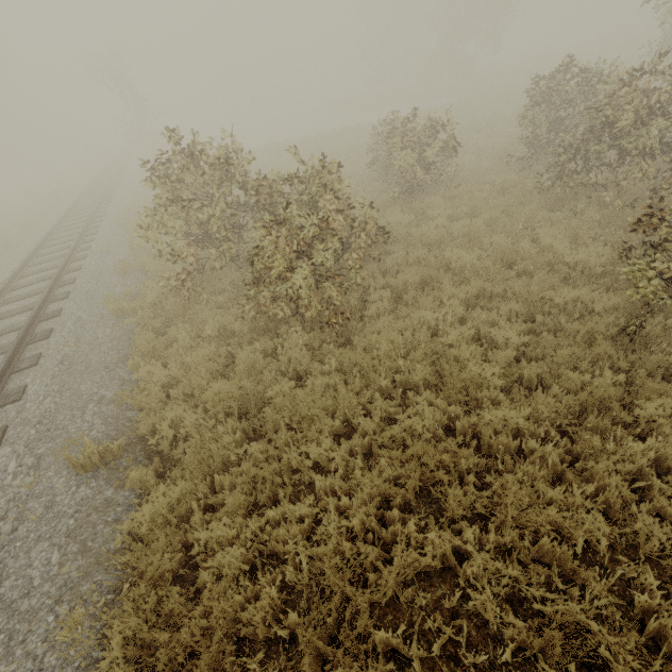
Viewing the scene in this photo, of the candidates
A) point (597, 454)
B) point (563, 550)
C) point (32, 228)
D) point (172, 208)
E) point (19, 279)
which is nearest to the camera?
point (563, 550)

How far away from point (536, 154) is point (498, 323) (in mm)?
9649

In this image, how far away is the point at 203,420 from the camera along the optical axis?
5517mm

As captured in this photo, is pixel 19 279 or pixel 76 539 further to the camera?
pixel 19 279

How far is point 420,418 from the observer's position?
457cm

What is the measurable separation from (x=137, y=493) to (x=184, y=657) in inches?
85.2

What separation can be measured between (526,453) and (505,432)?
326mm

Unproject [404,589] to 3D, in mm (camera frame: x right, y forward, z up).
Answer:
(653, 3243, -2421)

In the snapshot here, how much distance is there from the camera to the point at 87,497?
14.1ft

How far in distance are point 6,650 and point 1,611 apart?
0.43 m

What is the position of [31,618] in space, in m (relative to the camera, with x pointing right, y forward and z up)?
(-2.95, 3.30, -2.73)

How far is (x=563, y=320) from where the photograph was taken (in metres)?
5.47

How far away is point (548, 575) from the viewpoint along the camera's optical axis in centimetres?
317

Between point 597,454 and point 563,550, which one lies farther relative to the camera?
point 597,454

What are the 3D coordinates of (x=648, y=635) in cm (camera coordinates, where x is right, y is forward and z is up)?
(258, 280, -247)

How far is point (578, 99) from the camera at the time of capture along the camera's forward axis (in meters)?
9.94

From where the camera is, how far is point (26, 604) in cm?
340

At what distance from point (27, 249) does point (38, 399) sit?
11.9 metres

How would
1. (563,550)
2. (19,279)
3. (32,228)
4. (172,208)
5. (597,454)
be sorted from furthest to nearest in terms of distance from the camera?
(32,228) → (19,279) → (172,208) → (597,454) → (563,550)

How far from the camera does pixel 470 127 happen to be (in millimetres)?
18062

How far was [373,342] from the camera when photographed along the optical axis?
5.62 metres

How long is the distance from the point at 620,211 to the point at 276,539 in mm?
9558

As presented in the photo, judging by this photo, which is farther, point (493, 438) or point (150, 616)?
point (493, 438)
